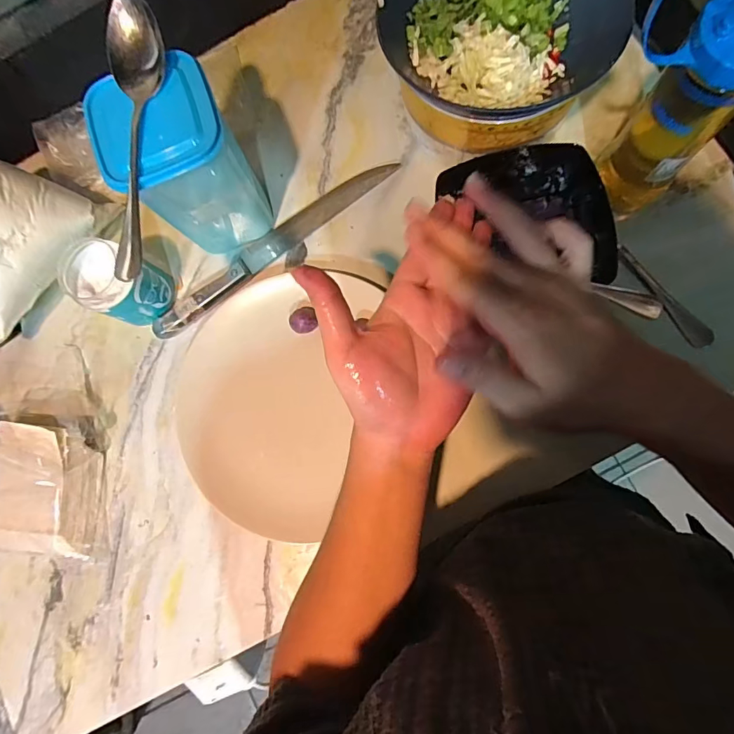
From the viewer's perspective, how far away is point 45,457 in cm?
41.2

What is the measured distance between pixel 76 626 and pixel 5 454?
182 mm

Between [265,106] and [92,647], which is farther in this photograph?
[265,106]

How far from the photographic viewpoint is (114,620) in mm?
435

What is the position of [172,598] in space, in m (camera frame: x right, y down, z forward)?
(-0.188, 0.224, 0.434)

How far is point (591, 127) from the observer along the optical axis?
1.475 feet

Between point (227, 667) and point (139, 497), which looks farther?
point (227, 667)

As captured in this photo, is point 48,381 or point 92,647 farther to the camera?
point 48,381

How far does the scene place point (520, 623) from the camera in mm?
223

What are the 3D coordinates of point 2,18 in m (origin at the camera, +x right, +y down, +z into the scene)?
(-0.350, -0.335, 0.431)

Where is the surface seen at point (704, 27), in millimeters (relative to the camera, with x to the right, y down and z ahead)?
(206, -208, 275)

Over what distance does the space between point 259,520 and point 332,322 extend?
0.31 m

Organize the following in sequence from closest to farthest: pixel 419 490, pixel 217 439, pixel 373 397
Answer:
1. pixel 373 397
2. pixel 419 490
3. pixel 217 439

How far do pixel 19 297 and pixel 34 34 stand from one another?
0.26 m

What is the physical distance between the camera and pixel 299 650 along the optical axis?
1.002ft

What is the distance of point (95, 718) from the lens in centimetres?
42.2

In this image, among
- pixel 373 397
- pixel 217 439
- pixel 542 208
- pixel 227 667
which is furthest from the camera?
pixel 227 667

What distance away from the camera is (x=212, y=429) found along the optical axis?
0.45m

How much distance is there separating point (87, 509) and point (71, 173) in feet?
1.18

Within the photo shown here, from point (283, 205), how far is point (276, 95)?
13.0 cm

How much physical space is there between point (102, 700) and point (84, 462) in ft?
0.73

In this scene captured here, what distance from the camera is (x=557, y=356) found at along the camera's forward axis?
23.6 cm

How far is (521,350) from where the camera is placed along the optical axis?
0.785 ft
